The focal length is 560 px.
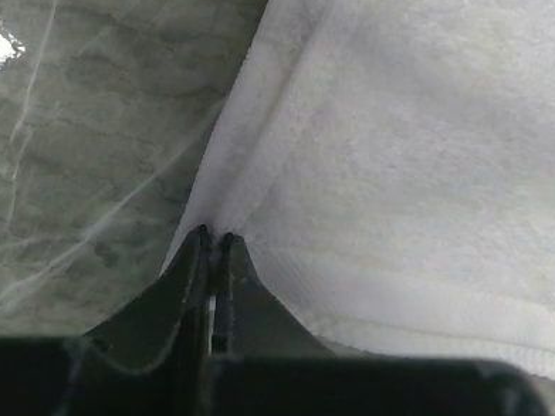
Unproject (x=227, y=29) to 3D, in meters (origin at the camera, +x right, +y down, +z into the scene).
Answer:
(-0.012, -0.043, 0.132)

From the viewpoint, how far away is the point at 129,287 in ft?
0.52

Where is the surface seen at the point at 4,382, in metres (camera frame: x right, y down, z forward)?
(-0.016, 0.010, 0.032)

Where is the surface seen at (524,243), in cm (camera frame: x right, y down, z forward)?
(8.2, 1.2, 19.1)

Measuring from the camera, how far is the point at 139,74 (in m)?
0.13

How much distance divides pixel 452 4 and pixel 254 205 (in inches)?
2.88

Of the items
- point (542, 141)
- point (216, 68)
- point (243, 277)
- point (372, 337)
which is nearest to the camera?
point (243, 277)

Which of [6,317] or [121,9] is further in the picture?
[6,317]

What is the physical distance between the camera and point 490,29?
14.7 cm

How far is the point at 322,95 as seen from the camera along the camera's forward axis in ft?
0.47

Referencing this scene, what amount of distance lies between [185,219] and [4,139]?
0.05m

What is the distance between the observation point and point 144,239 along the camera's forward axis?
153mm

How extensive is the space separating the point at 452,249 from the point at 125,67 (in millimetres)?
117

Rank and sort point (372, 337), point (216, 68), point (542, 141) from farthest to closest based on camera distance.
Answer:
point (372, 337), point (542, 141), point (216, 68)

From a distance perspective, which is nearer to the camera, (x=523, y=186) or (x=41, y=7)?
(x=41, y=7)

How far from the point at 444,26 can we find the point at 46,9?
0.10 metres

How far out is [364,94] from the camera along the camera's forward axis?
5.79 inches

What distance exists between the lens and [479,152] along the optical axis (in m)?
0.17

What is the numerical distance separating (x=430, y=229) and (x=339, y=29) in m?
0.07

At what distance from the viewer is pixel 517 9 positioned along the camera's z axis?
146 mm

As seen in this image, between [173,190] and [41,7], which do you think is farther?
[173,190]

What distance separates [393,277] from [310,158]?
0.06 m

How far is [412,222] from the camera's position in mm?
173
